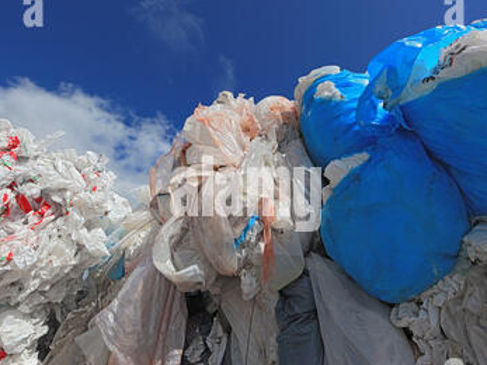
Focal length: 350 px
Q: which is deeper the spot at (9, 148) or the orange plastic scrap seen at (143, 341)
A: spot at (9, 148)
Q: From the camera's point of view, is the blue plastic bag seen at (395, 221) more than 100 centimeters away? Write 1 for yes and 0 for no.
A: 1
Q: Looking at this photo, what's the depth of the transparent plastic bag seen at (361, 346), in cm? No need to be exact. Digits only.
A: 132
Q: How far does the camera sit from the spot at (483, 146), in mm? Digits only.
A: 1221
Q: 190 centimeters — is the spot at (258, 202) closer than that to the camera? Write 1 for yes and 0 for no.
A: 1
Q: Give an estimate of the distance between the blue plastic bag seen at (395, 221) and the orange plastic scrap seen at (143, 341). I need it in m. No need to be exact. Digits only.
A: 1.12
